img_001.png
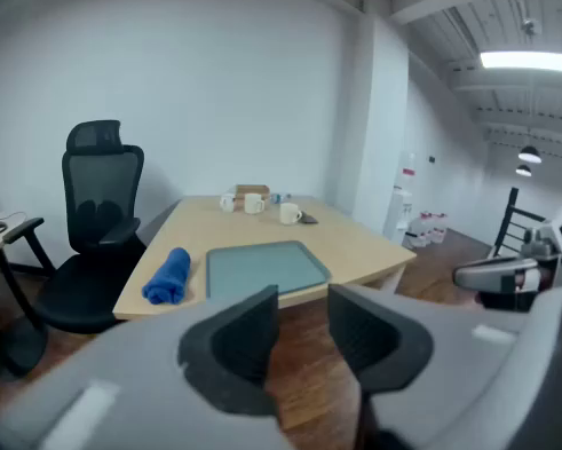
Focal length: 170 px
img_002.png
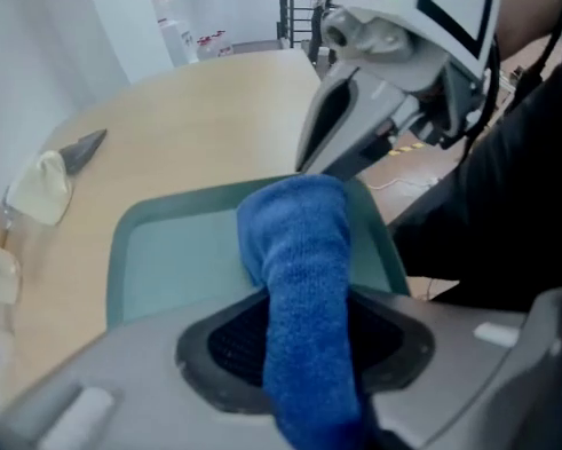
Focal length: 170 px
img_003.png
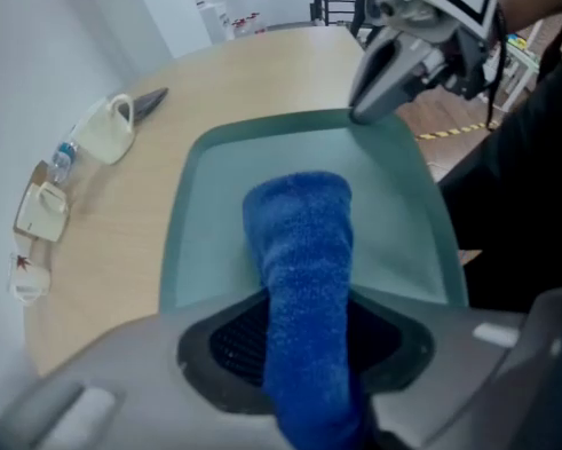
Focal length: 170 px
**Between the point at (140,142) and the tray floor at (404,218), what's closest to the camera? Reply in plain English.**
It looks like the tray floor at (404,218) is nearer.

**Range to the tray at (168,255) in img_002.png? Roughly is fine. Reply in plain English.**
About 132 millimeters.

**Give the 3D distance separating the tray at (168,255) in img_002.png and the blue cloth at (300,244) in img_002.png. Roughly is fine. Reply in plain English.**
Approximately 116 millimeters.

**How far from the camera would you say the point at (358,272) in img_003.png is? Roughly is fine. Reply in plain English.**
Around 115 millimeters.

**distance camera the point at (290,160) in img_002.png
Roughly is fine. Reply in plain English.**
It's about 163 millimeters away.

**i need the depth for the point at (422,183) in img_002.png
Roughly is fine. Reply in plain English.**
946 millimeters or so.

